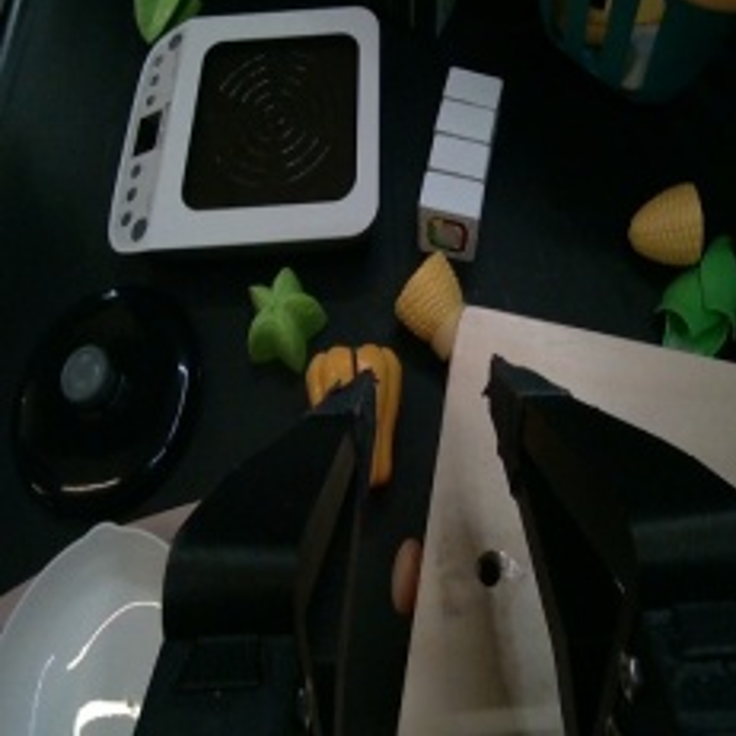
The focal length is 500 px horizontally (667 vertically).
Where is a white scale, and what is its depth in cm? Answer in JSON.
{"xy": [256, 129], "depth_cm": 33.0}
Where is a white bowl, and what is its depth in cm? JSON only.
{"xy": [81, 638], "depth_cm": 25.0}
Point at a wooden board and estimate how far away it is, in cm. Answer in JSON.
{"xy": [715, 438], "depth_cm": 16.5}
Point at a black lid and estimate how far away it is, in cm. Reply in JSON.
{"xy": [97, 399], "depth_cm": 27.4}
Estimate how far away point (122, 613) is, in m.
0.255
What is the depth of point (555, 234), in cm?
32.3
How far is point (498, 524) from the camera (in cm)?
16.0
